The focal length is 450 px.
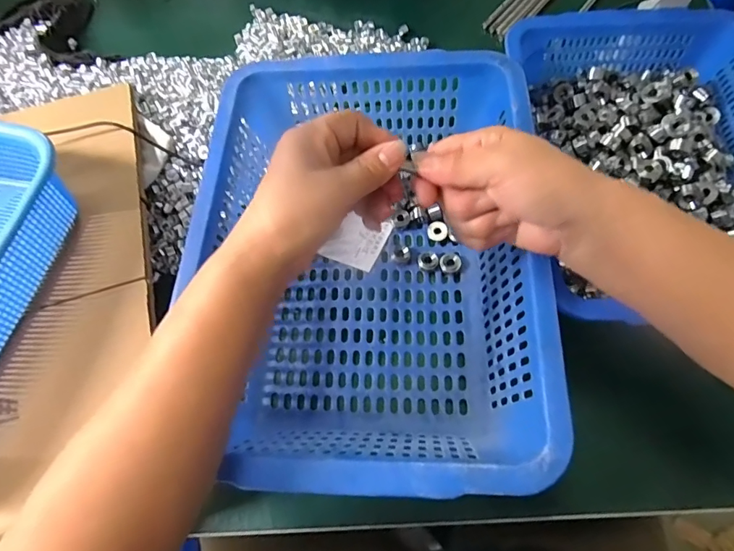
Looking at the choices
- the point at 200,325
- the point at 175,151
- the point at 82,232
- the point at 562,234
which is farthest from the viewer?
the point at 175,151

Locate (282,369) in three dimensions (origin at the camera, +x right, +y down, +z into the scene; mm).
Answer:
(-77, 85, 414)

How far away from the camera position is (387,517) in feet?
1.228

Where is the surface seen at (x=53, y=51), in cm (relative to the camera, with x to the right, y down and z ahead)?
(-39.9, -28.5, 55.4)

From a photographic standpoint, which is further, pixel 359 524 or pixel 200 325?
pixel 359 524

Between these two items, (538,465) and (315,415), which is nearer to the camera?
(538,465)

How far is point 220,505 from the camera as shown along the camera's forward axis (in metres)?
0.375

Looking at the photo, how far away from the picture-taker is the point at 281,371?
413 millimetres

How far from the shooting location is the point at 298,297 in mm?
439

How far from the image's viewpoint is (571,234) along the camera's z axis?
0.278m

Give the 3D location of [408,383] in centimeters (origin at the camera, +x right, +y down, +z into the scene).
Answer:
(3.7, 9.5, 40.3)

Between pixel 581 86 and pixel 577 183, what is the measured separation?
0.777 ft

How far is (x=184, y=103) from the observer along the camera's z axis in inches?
19.78

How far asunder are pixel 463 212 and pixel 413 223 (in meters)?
0.167

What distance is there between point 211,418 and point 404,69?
0.330 metres

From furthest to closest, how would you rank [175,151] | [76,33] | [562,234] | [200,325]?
[76,33]
[175,151]
[562,234]
[200,325]

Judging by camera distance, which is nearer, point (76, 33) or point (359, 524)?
point (359, 524)

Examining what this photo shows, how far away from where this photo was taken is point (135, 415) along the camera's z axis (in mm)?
233

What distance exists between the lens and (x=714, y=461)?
0.374 meters

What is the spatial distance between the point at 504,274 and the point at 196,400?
0.241 m

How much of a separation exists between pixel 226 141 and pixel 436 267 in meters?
0.225

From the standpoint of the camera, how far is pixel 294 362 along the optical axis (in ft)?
1.365

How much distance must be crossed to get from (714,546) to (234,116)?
4.041 ft
